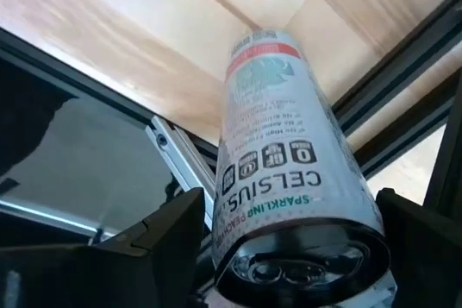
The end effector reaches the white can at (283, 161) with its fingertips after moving 0.2 inches left, 0.9 inches up and 0.7 inches back.
